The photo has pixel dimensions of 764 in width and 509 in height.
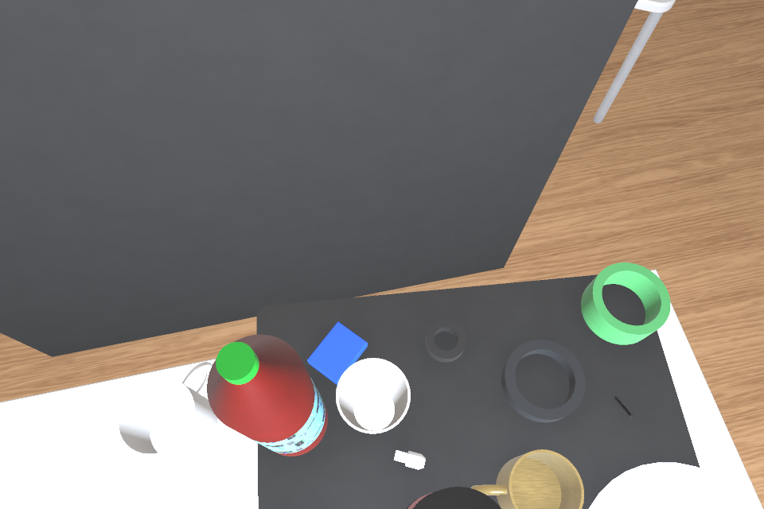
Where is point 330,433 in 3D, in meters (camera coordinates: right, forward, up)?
(-0.065, 0.708, -0.226)

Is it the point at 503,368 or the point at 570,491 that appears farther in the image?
the point at 503,368

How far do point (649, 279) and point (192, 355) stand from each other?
113.4 cm

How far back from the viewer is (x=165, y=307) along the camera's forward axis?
4.349 feet

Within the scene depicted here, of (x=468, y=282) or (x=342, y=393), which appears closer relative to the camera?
(x=342, y=393)

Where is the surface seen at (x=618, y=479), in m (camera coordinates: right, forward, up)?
(0.282, 0.670, -0.268)

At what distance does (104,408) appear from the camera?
722 millimetres

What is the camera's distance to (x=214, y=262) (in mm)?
1172

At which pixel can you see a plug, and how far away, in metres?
(411,459), 0.682 metres

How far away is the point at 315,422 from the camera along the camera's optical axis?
24.09 inches

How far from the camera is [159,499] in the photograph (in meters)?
0.677

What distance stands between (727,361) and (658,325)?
3.073 ft

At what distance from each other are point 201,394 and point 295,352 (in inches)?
10.07

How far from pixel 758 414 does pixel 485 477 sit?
1.088 m

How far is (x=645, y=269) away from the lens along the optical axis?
2.457 ft

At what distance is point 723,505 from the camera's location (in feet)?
2.175

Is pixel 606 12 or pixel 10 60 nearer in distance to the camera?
pixel 10 60

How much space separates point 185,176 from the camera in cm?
88.5

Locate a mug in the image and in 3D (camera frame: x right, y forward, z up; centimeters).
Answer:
(537, 483), at (18.8, 68.0, -27.7)
